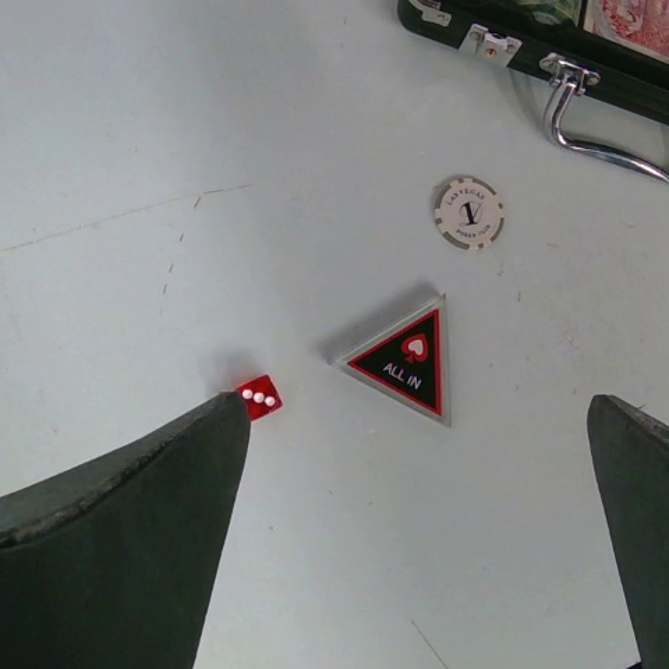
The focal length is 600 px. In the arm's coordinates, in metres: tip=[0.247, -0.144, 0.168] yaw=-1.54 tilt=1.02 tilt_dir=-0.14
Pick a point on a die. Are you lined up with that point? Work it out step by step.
Die: pixel (259, 393)
Spot straight below the gripper: (334, 404)
Error right in the image ≈ -0.037 m
Error up in the image ≈ 0.005 m
Image right, in the arm's axes = (cos(yaw), sin(yaw)) = (cos(-1.54), sin(-1.54)) = (0.031, -1.000)
Image up, in the arm's axes = (-sin(yaw), cos(yaw)) = (1.000, 0.031)
Move = error right × image right + error up × image up = -0.037 × (0.031, -1.000) + 0.005 × (1.000, 0.031) = (0.004, 0.037) m
Goal = tip + move = (0.247, -0.144) + (0.004, 0.037) = (0.251, -0.107) m
Distance to move = √(0.004² + 0.037²) = 0.037 m
Lined up (within 0.02 m)? 0.037 ≥ 0.02, so no
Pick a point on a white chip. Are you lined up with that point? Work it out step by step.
White chip: pixel (468, 208)
Spot straight below the gripper: (334, 404)
Error right in the image ≈ 0.072 m
Error up in the image ≈ 0.108 m
Image right, in the arm's axes = (cos(yaw), sin(yaw)) = (cos(-1.54), sin(-1.54)) = (0.031, -1.000)
Image up, in the arm's axes = (-sin(yaw), cos(yaw)) = (1.000, 0.031)
Move = error right × image right + error up × image up = 0.072 × (0.031, -1.000) + 0.108 × (1.000, 0.031) = (0.110, -0.069) m
Goal = tip + move = (0.247, -0.144) + (0.110, -0.069) = (0.357, -0.213) m
Distance to move = √(0.110² + (-0.069)²) = 0.130 m
Lined up (within 0.02 m)? 0.130 ≥ 0.02, so no
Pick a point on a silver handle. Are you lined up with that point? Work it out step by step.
Silver handle: pixel (576, 77)
Spot straight below the gripper: (334, 404)
Error right in the image ≈ 0.123 m
Error up in the image ≈ 0.176 m
Image right, in the arm's axes = (cos(yaw), sin(yaw)) = (cos(-1.54), sin(-1.54)) = (0.031, -1.000)
Image up, in the arm's axes = (-sin(yaw), cos(yaw)) = (1.000, 0.031)
Move = error right × image right + error up × image up = 0.123 × (0.031, -1.000) + 0.176 × (1.000, 0.031) = (0.180, -0.118) m
Goal = tip + move = (0.247, -0.144) + (0.180, -0.118) = (0.427, -0.262) m
Distance to move = √(0.180² + (-0.118)²) = 0.215 m
Lined up (within 0.02 m)? 0.215 ≥ 0.02, so no
